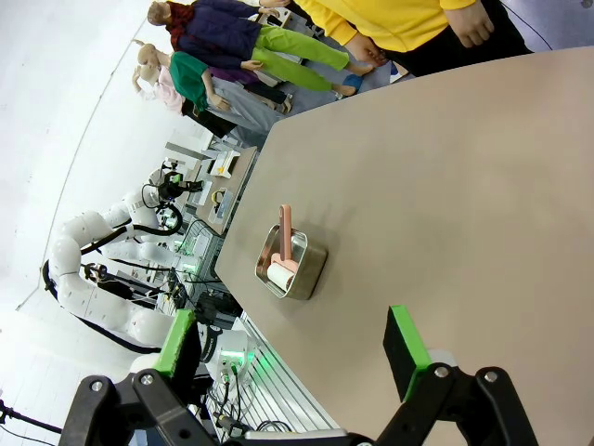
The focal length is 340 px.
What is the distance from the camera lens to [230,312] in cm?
254.0

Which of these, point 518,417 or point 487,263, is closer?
point 518,417

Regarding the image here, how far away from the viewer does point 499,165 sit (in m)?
0.364

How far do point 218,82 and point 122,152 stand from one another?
7.299 feet

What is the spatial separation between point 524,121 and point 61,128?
4545 millimetres

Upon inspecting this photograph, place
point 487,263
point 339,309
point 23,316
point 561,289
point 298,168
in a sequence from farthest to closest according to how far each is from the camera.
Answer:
1. point 23,316
2. point 298,168
3. point 339,309
4. point 487,263
5. point 561,289

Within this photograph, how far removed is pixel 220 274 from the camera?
111.3 centimetres

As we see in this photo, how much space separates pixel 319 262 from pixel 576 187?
1.440 feet

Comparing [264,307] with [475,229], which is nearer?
[475,229]

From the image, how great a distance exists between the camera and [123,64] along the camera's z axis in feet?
11.735

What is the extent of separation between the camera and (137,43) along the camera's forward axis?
3.610 meters

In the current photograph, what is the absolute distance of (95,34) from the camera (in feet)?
10.847

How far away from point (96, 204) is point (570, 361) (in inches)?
175.85

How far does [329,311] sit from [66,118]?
4339mm

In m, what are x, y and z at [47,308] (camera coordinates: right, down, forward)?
(-3.152, 0.990, 3.320)

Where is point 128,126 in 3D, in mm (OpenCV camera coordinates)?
(-2151, -1292, 3756)

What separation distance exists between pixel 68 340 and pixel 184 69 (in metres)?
3.321

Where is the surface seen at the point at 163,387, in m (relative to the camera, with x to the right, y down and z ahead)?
(-0.043, 0.051, 0.094)

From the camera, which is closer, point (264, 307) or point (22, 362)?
point (264, 307)

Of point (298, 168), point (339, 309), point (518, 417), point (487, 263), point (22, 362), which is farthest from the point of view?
point (22, 362)

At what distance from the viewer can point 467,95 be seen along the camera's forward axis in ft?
1.467

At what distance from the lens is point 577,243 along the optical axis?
0.250 metres

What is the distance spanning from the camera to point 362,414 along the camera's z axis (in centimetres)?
40.7
